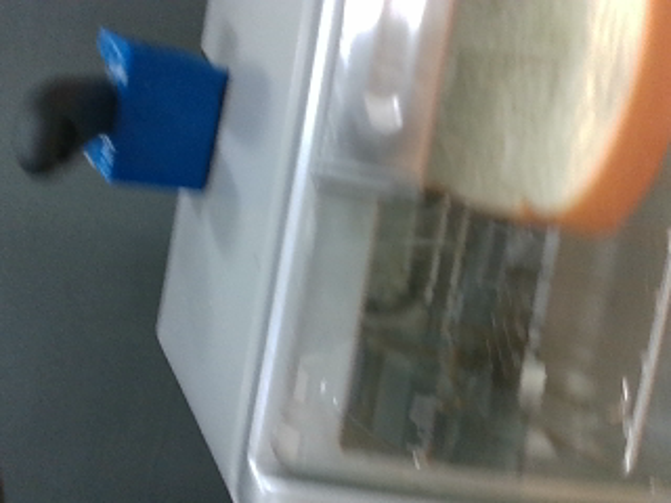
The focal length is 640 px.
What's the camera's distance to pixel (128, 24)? 45.9 centimeters
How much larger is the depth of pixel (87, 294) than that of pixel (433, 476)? 35.7 centimeters
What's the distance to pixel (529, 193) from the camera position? 22.1 centimeters
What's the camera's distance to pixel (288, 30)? 18.7 centimeters
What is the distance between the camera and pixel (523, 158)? 22.6 centimeters
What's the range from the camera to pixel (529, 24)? 23.1 centimeters
